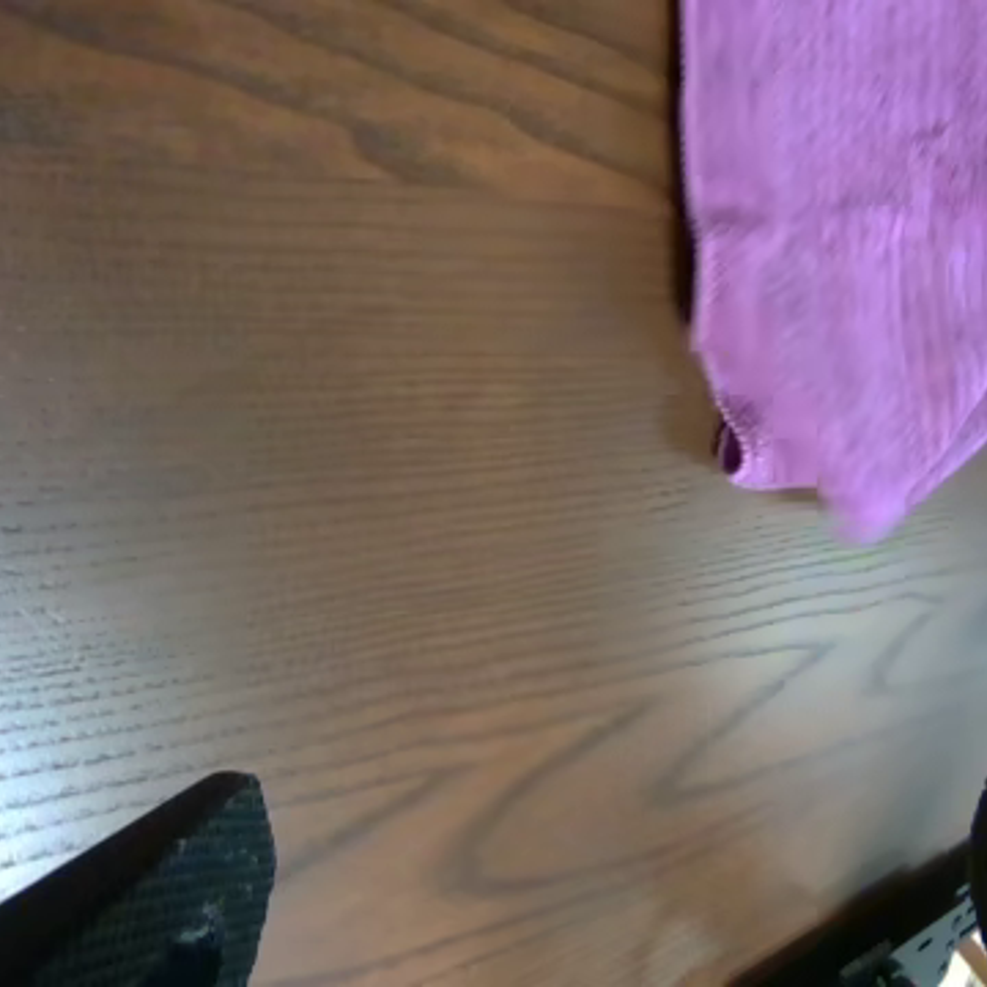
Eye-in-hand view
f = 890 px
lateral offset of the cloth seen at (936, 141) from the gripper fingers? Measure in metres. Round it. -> right by 0.12 m
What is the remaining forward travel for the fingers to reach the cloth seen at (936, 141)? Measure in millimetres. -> 275 mm
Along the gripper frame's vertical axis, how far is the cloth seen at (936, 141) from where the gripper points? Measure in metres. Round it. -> up by 0.05 m
